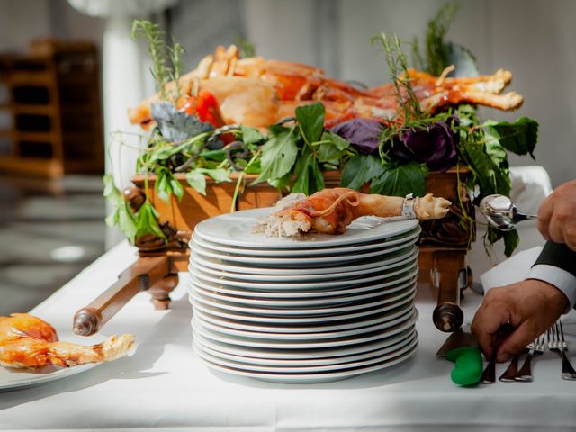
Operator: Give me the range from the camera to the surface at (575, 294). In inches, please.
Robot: about 56.2 in
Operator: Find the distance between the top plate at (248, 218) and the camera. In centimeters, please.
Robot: about 148.9 cm
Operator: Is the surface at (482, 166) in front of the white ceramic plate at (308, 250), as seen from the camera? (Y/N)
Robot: N
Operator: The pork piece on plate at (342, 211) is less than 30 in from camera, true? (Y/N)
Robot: N
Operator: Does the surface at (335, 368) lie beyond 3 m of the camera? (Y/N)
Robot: N
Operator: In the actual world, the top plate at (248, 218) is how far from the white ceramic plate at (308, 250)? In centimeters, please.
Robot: about 20.1 cm
